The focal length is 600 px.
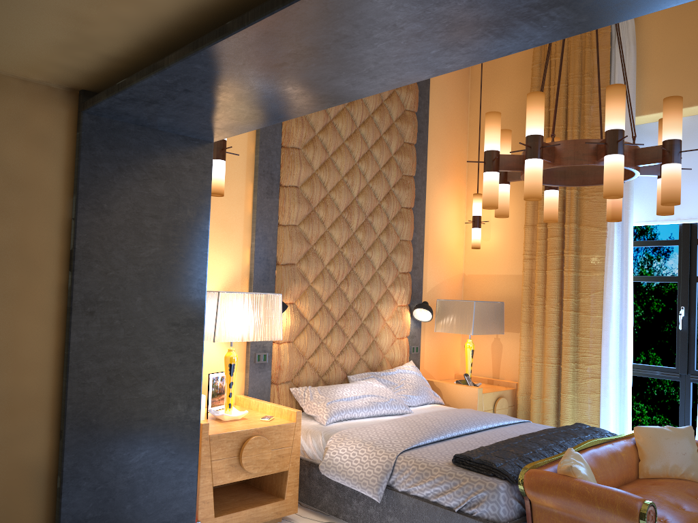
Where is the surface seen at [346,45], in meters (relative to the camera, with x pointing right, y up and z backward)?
(-0.01, 0.61, -1.62)

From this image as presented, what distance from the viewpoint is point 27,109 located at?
225 cm

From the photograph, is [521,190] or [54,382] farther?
[521,190]

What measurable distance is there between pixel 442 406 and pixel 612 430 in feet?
4.46

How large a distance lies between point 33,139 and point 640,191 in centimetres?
467

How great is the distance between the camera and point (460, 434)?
3951 mm

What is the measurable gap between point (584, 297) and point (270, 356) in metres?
2.66

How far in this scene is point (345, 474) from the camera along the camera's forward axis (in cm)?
359

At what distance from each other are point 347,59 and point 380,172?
3.51m

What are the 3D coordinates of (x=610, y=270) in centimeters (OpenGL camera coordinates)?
(213, 3, -491)

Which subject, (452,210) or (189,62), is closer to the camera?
(189,62)

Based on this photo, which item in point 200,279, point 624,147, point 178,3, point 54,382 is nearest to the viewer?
point 178,3

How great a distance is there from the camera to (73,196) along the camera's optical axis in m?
2.35

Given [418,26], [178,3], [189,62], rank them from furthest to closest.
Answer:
[189,62] > [178,3] > [418,26]

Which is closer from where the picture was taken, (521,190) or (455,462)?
(455,462)

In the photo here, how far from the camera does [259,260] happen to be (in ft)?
14.3

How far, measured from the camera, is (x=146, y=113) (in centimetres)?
232

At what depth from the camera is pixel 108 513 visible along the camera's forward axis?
242 cm

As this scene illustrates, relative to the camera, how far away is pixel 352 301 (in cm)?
497

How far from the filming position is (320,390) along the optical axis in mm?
4494

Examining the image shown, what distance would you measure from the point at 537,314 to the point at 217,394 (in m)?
2.86

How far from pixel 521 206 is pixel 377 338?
6.26ft

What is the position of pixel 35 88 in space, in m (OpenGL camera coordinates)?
(-1.17, 0.70, -2.27)
